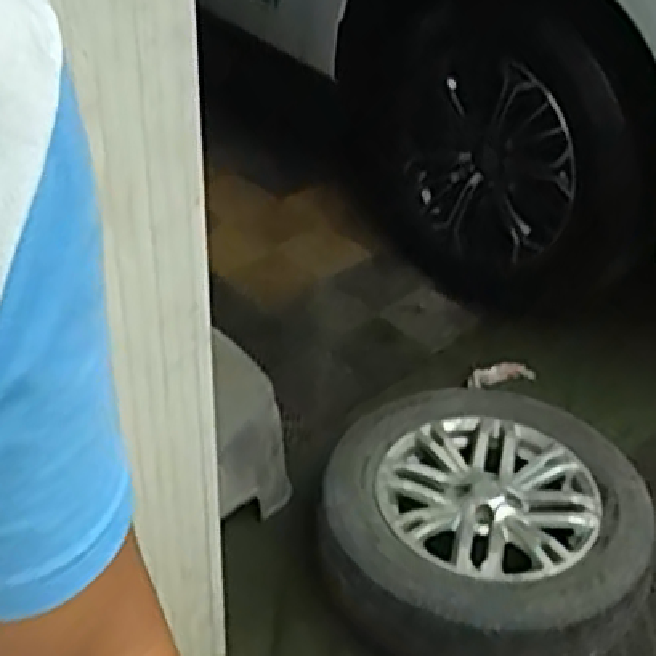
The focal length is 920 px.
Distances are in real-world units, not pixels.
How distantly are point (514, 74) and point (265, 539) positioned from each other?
109.0 centimetres

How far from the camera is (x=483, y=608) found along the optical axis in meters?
1.449

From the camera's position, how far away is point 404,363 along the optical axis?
215.8 centimetres

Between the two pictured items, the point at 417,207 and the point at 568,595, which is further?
the point at 417,207

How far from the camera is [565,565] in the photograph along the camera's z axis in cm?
152.7

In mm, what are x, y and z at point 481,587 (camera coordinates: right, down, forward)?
(251, 424, 1485)

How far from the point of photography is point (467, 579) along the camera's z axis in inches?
58.98

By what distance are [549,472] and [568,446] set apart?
62mm

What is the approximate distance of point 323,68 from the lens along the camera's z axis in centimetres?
236.5

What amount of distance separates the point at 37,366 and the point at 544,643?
1.302 metres

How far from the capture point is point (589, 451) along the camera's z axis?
1708 mm

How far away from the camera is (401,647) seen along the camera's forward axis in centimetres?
158.7

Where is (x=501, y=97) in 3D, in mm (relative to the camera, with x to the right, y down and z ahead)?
(374, -498, 1980)

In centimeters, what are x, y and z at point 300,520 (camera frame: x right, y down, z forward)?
(-5.7, 40.4, 192.2)

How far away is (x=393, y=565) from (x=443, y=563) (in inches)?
3.26

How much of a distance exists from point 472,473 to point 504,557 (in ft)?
0.588

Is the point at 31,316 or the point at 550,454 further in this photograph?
the point at 550,454

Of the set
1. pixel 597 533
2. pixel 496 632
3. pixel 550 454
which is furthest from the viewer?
pixel 550 454

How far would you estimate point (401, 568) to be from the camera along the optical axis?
59.82 inches

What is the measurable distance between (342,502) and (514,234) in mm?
842

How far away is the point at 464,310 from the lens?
2.350m

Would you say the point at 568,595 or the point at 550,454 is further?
the point at 550,454

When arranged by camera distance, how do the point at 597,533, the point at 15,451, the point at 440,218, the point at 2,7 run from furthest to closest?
1. the point at 440,218
2. the point at 597,533
3. the point at 15,451
4. the point at 2,7
